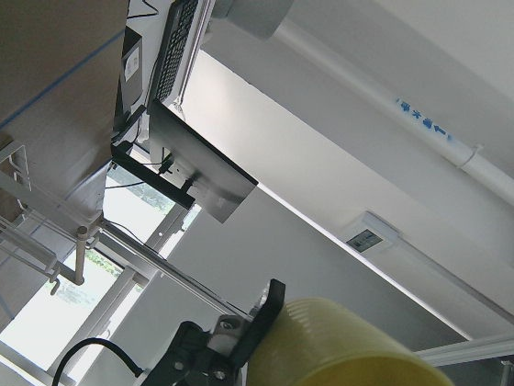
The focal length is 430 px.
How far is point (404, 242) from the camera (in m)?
2.630
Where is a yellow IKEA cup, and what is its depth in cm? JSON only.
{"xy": [317, 358], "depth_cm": 17.7}
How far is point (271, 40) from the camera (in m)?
2.400
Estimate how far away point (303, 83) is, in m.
2.370
